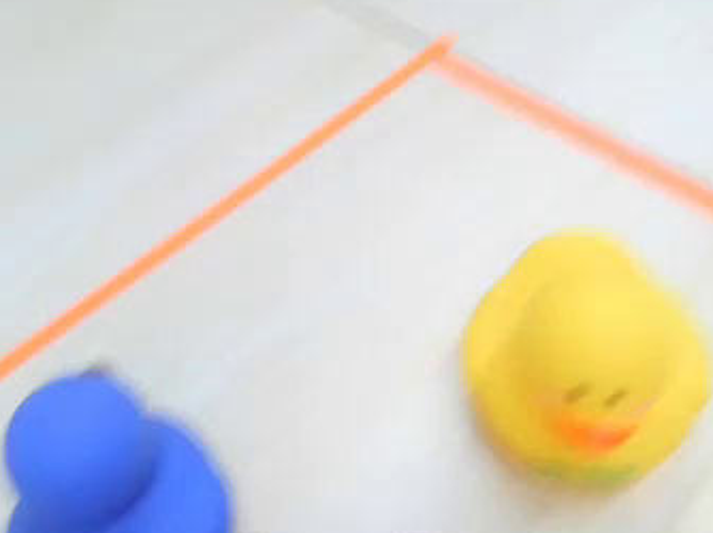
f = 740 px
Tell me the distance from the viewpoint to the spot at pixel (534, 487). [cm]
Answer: 17.8 cm
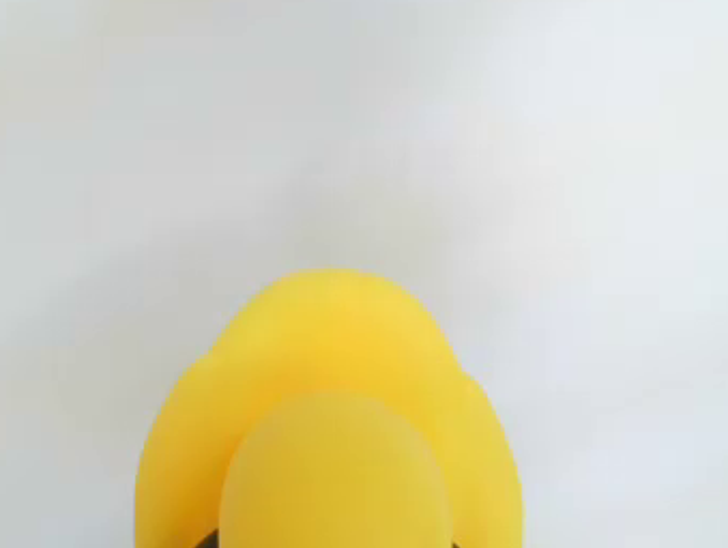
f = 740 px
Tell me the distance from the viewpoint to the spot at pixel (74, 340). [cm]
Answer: 20.8 cm
